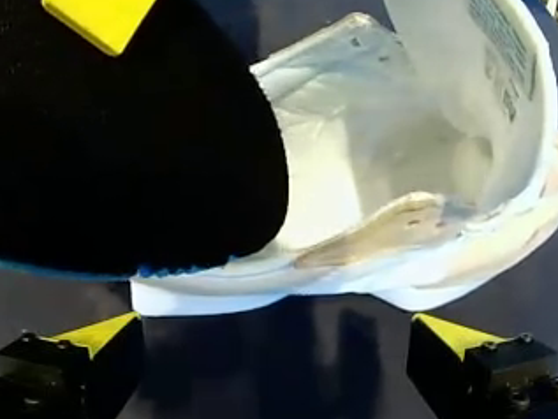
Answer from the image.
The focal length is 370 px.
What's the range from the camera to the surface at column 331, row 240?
4.5 inches

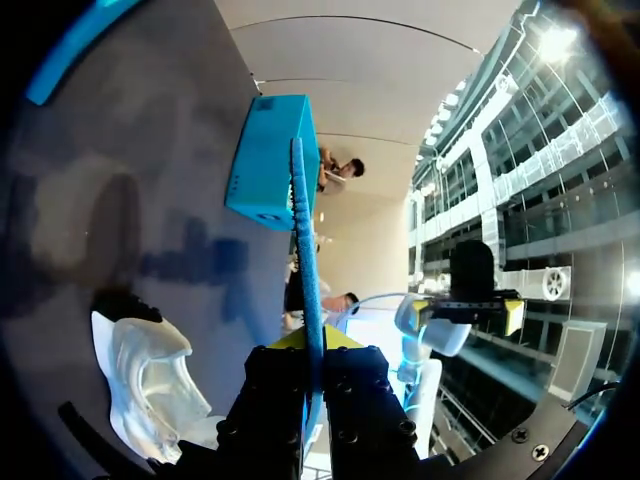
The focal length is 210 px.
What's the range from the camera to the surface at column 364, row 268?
94.8 inches

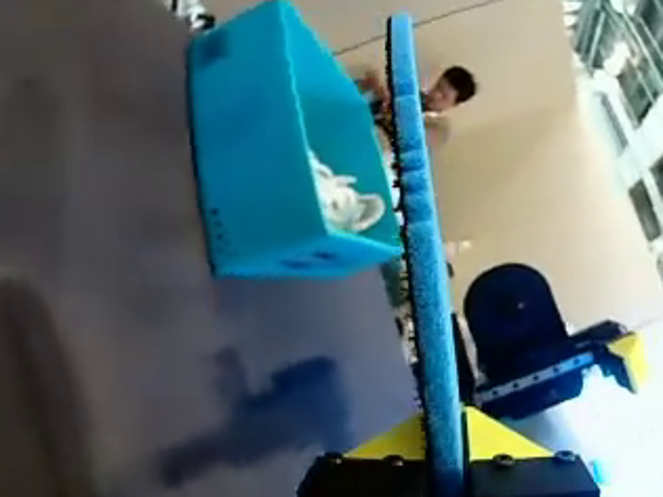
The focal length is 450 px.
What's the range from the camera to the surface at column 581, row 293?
81.4 inches

